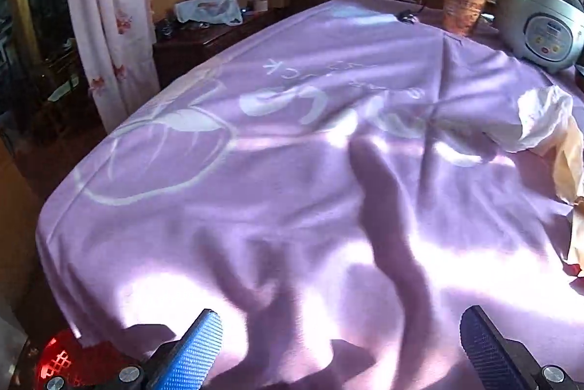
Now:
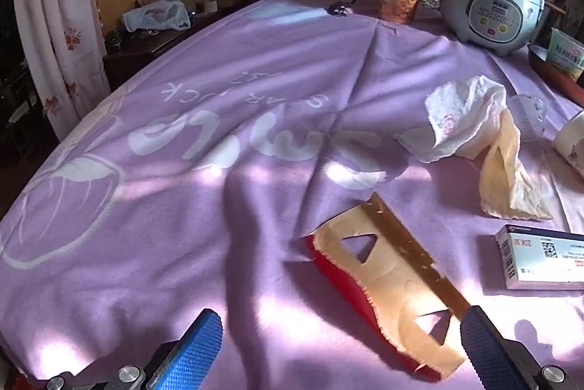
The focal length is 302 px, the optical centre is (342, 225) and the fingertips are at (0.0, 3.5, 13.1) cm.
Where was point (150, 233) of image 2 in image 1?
[276, 181]
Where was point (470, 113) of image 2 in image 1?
[545, 115]
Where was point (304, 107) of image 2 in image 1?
[405, 96]
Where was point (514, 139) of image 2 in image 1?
[579, 141]
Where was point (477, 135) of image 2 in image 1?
[552, 134]
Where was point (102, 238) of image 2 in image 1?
[218, 182]
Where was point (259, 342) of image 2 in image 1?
[412, 275]
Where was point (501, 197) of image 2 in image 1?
[566, 188]
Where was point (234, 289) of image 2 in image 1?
[378, 232]
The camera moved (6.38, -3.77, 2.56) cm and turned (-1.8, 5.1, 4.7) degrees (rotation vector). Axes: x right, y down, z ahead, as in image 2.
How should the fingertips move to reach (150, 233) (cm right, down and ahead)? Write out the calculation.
In image 1: (276, 181)
Lens distortion: too large to triangulate
Depth by eye: about 17.3 cm
Right of the camera: about -12.9 cm
Down from the camera: about 0.5 cm
Offset = (right, down, depth) - fingertips = (-12.9, 0.5, 17.3) - (0.0, 3.5, 13.1) = (-12.9, -3.0, 4.2) cm
Would closing now pinch that exact spot? no
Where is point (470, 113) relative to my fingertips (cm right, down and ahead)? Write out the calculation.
In image 1: (545, 115)
Lens distortion: too large to triangulate
Depth by eye: about 21.2 cm
Right of the camera: about 10.2 cm
Down from the camera: about -8.9 cm
Offset = (right, down, depth) - fingertips = (10.2, -8.9, 21.2) - (0.0, 3.5, 13.1) = (10.2, -12.4, 8.1) cm
Would closing now pinch that exact spot? no
